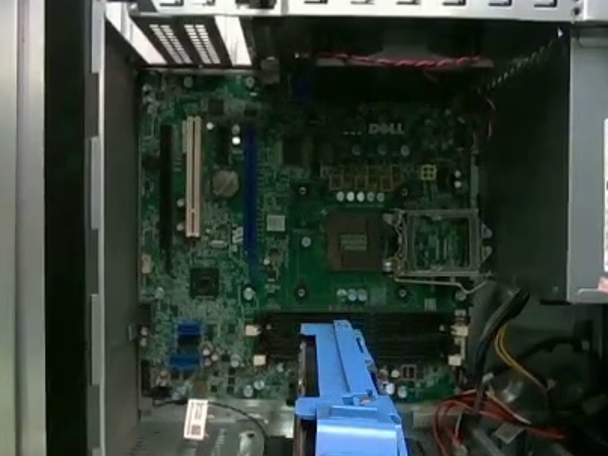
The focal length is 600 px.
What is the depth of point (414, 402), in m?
0.449
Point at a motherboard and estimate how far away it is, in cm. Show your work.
Position in the image: (293, 207)
Endpoints: (141, 236), (487, 239)
Size in the image = sqrt((487 - 141)^2 + (239 - 236)^2) = 346 px
Real size ≈ 24.6 cm
Depth = focal length * real size / size in the image = 600 * 24.6 / 346 = 42.7 cm
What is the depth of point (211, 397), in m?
0.439
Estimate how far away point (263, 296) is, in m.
0.437
